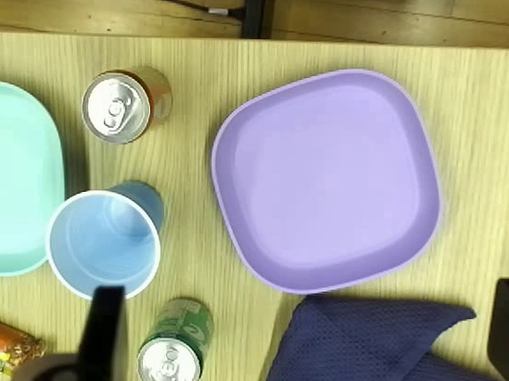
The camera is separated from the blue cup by 23.9 inches.
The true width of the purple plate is 7.2 inches.
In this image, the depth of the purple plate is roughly 24.0 inches.
